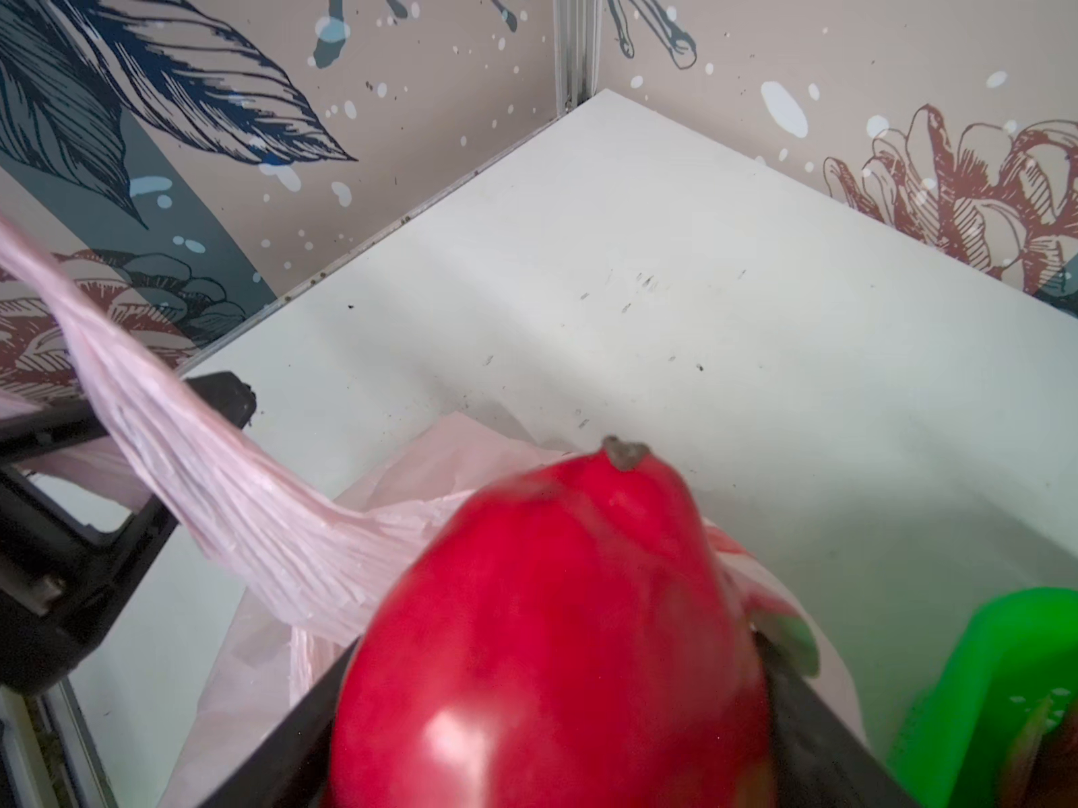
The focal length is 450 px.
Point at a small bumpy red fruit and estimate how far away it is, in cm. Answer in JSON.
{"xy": [497, 716], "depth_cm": 5.5}
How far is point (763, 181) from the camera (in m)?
0.49
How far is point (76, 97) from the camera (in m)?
0.31
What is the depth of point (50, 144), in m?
0.31
